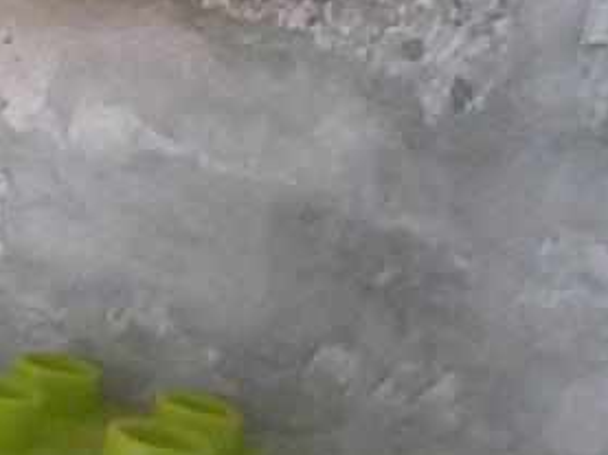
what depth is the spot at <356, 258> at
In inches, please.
Around 3.7 inches.
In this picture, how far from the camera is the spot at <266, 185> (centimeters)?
About 9.5 centimeters.
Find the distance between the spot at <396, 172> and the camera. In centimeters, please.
Estimated at 9.4 centimeters.
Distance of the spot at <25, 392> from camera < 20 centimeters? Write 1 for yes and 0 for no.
1
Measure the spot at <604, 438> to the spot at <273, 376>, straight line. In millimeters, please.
Close to 35 millimeters.
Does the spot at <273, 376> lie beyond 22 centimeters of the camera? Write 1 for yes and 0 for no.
0
